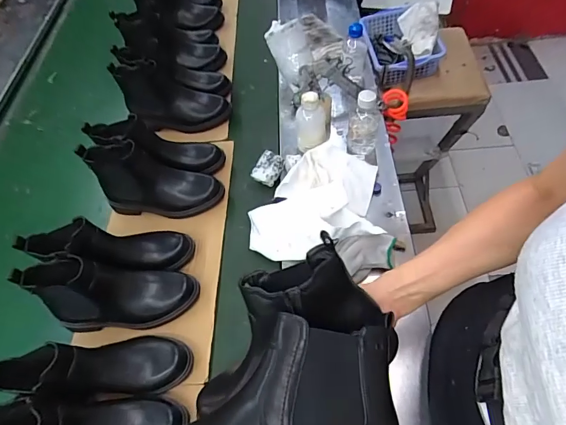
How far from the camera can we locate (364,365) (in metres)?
0.353

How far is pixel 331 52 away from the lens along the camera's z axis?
977 mm

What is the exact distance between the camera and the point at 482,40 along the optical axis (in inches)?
85.77

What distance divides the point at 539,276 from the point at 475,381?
167 millimetres

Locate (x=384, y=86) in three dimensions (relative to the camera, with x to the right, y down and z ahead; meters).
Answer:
(0.253, -0.313, 0.962)

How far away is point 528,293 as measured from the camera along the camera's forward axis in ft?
0.847

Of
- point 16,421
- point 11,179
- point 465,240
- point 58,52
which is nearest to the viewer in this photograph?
point 465,240

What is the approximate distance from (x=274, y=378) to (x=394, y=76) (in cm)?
83.0

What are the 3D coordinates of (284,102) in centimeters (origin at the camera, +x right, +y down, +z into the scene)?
(0.2, -26.7, 94.1)

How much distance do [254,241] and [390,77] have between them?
549 mm

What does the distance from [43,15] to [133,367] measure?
1.321 meters

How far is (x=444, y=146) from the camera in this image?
4.159 ft

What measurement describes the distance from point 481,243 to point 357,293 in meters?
0.153

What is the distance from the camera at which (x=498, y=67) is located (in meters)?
2.130

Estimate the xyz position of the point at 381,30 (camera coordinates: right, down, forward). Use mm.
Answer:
(271, -499, 1062)

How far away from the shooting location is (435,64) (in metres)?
0.933

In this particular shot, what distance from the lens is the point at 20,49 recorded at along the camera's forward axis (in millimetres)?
1254

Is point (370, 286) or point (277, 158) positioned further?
point (277, 158)

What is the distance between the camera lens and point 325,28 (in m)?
1.045

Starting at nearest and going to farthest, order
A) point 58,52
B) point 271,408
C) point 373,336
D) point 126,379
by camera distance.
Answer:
point 271,408
point 373,336
point 126,379
point 58,52

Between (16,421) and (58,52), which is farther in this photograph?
(58,52)

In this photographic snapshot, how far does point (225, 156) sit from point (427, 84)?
1.766 feet
